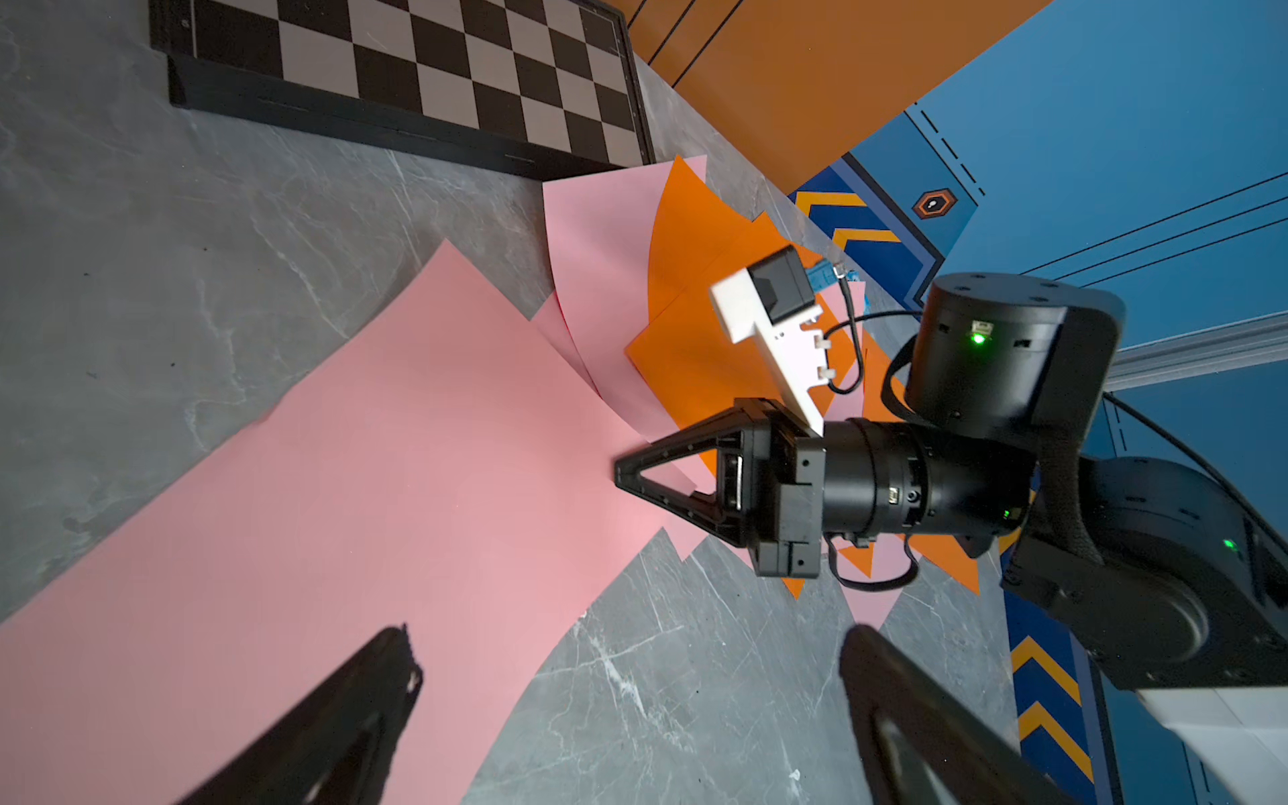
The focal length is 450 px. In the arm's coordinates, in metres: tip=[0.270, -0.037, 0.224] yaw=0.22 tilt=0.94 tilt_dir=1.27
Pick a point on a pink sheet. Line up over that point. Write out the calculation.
Pink sheet: pixel (418, 498)
Where the gripper would land: (426, 588)
Offset right in the picture ≈ -0.010 m
Offset up in the picture ≈ 0.046 m
Picture right, in the arm's axes = (cos(yaw), sin(yaw)) = (cos(0.22), sin(0.22)) = (0.976, 0.218)
Picture up, in the arm's axes = (-sin(yaw), cos(yaw)) = (-0.218, 0.976)
Move = offset right × picture right + offset up × picture up = -0.010 × (0.976, 0.218) + 0.046 × (-0.218, 0.976) = (-0.020, 0.043) m
Target = tip + move = (0.270, -0.037) + (-0.020, 0.043) = (0.250, 0.006) m
Distance to move = √((-0.020)² + 0.043²) = 0.047 m
Lined up to begin with (within 0.02 m)? 0.047 ≥ 0.02, so no
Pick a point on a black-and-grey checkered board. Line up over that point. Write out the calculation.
Black-and-grey checkered board: pixel (512, 68)
Where the gripper would land: (426, 588)
Offset right in the picture ≈ 0.010 m
Offset up in the picture ≈ 0.334 m
Picture right, in the arm's axes = (cos(yaw), sin(yaw)) = (cos(0.22), sin(0.22)) = (0.976, 0.218)
Picture up, in the arm's axes = (-sin(yaw), cos(yaw)) = (-0.218, 0.976)
Move = offset right × picture right + offset up × picture up = 0.010 × (0.976, 0.218) + 0.334 × (-0.218, 0.976) = (-0.063, 0.328) m
Target = tip + move = (0.270, -0.037) + (-0.063, 0.328) = (0.207, 0.291) m
Distance to move = √((-0.063)² + 0.328²) = 0.334 m
Lined up to begin with (within 0.02 m)? 0.334 ≥ 0.02, so no
